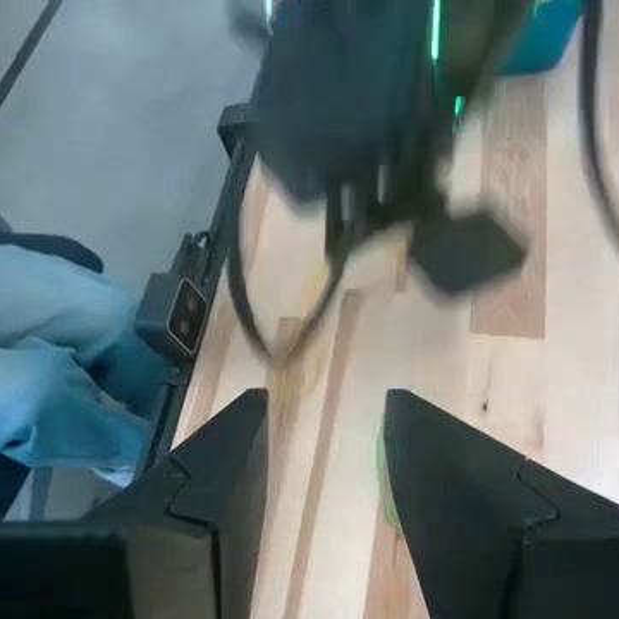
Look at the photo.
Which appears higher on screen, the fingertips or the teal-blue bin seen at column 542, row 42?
the teal-blue bin seen at column 542, row 42
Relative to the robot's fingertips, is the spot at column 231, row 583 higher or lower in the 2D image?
lower
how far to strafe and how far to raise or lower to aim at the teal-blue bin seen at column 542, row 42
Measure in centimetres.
19.5 to the right, 10.1 up
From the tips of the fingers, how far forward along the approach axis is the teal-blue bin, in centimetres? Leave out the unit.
37.9
